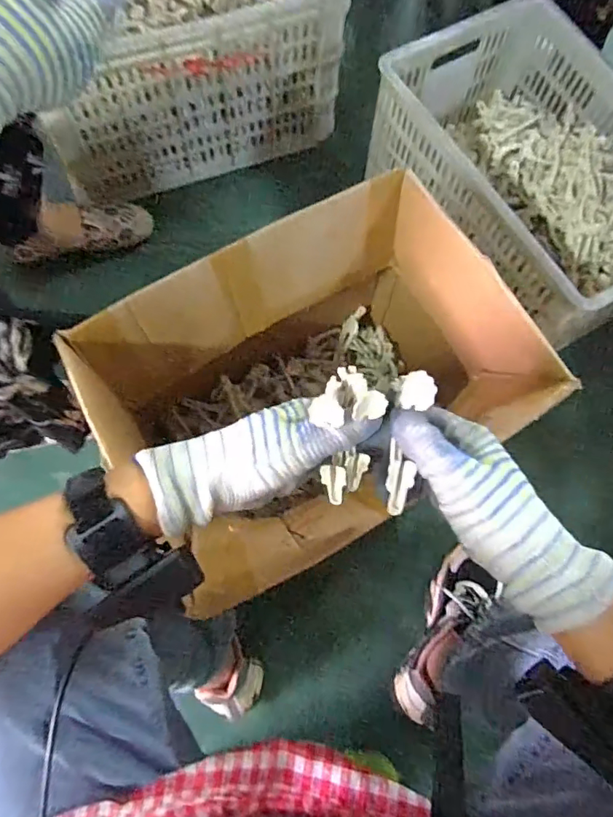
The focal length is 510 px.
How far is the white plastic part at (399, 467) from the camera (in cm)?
32.0
